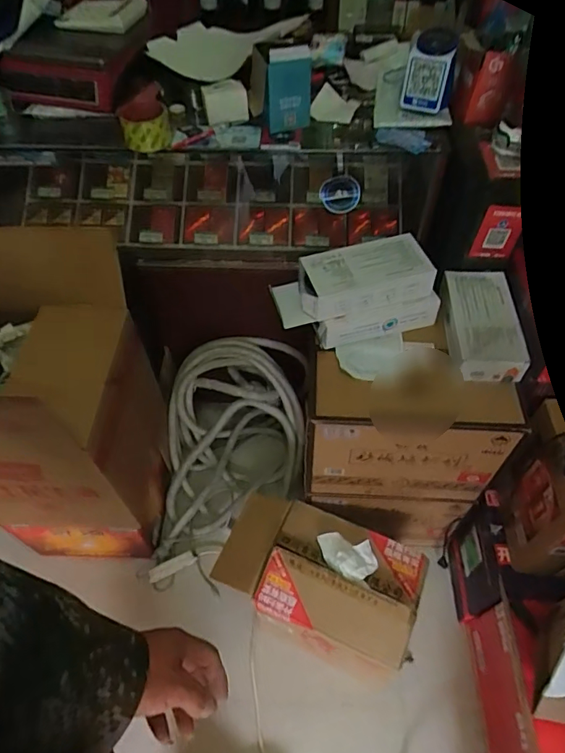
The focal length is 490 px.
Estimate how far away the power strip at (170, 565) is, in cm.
128.7
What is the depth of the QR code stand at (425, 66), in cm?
91.1
